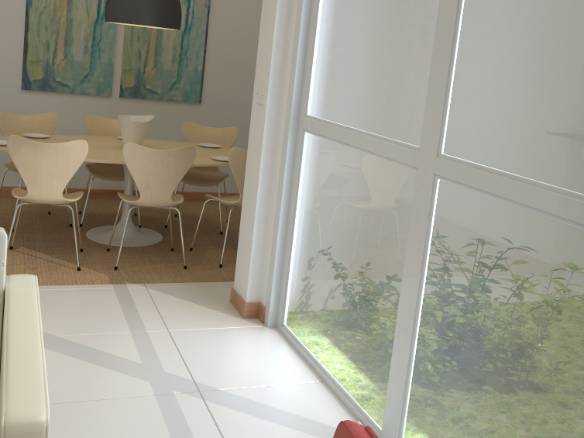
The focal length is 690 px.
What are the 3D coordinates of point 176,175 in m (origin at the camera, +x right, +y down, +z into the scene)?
(-0.81, -0.31, 4.82)

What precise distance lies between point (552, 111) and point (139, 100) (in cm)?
524

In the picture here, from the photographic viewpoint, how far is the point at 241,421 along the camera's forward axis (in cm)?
308

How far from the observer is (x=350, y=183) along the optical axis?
330 centimetres

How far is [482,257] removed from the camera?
2405 mm

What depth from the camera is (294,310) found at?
3914mm

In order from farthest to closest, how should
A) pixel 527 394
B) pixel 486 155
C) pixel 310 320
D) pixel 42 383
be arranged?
pixel 310 320 → pixel 486 155 → pixel 527 394 → pixel 42 383

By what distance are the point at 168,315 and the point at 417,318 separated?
183 centimetres

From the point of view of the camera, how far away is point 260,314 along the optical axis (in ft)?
13.8

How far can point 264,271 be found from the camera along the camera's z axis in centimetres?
418

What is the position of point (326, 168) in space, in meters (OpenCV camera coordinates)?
(0.18, -0.26, 3.55)

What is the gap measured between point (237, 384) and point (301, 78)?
1.66 m

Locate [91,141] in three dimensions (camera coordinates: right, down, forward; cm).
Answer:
(-166, -64, 563)

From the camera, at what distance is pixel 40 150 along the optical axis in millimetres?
4415

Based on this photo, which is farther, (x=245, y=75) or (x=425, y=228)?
(x=245, y=75)

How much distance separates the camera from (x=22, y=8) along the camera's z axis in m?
6.10

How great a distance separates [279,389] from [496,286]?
4.67 feet

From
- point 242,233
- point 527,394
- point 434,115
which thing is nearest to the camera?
point 527,394

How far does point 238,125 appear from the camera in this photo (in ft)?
23.5

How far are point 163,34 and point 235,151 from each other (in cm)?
229

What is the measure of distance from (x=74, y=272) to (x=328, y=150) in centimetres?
214

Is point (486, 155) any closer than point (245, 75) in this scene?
Yes

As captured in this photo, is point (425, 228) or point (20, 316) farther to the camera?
point (425, 228)
